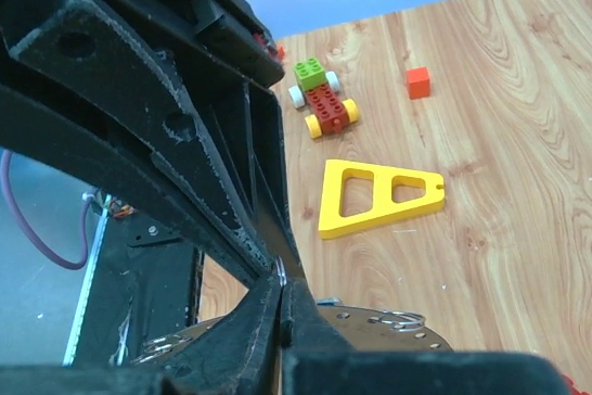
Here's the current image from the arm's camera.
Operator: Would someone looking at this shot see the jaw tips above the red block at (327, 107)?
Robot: No.
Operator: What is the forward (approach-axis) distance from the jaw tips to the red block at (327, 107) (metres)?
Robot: 0.38 metres.
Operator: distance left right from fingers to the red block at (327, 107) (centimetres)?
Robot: Right: 4 centimetres.
